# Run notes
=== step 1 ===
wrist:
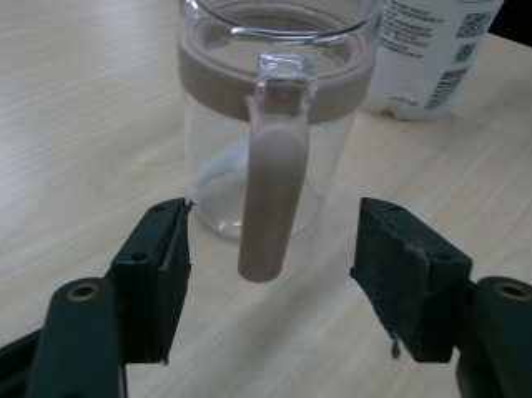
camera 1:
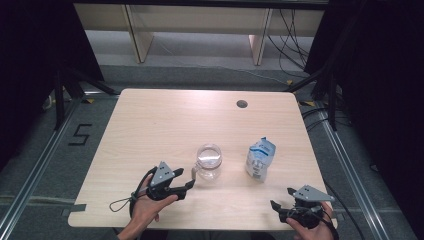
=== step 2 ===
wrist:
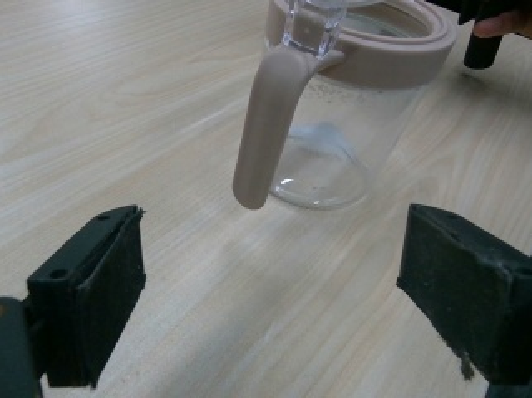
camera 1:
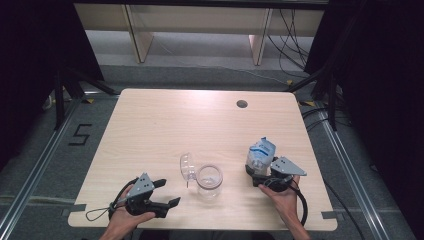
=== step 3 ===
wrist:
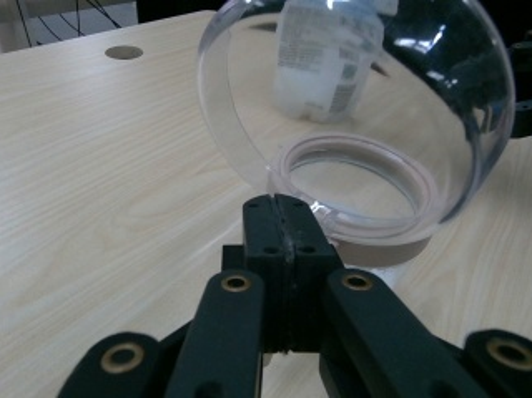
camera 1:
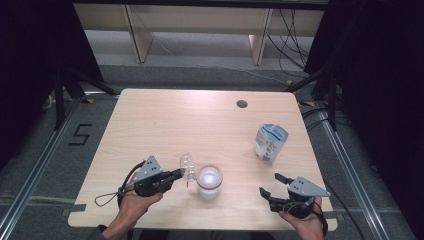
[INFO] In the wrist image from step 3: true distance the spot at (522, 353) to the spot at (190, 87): 412 mm
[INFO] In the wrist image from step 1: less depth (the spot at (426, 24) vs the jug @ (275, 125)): the jug @ (275, 125)
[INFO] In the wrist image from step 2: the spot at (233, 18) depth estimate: 356 mm
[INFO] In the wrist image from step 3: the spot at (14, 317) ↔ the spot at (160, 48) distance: 405 mm
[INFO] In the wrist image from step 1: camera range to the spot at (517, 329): 59 mm
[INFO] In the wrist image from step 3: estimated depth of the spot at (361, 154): 191 mm
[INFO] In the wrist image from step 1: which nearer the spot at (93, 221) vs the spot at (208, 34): the spot at (208, 34)
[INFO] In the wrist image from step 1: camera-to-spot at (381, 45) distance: 246 mm
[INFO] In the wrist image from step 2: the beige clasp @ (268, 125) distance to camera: 132 mm
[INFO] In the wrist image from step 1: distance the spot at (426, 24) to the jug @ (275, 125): 167 mm
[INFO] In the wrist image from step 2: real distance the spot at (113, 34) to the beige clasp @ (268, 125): 237 mm
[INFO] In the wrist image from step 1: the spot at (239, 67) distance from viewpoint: 125 mm
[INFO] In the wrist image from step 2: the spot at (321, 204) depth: 197 mm
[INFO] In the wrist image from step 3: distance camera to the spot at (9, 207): 244 mm
